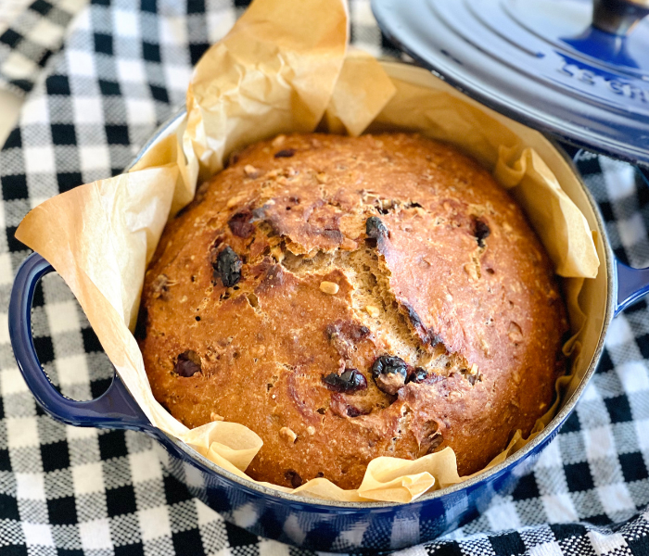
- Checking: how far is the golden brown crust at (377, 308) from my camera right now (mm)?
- It's 494mm away.
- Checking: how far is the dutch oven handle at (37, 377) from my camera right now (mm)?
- It's 468mm away.
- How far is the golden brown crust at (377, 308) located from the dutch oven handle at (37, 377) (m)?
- Roughly 0.160m in a straight line.
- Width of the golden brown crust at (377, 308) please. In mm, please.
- roughly 205mm
